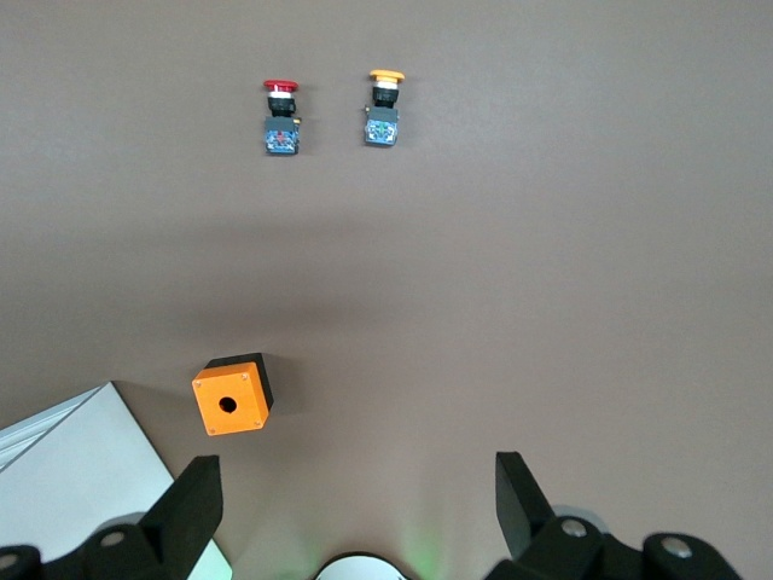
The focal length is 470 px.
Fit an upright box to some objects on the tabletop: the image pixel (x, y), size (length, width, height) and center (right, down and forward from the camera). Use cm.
1. orange and black box: [233, 394]; [8.4, 8.0, 6.4]; [-19.0, 12.8, 60.1] cm

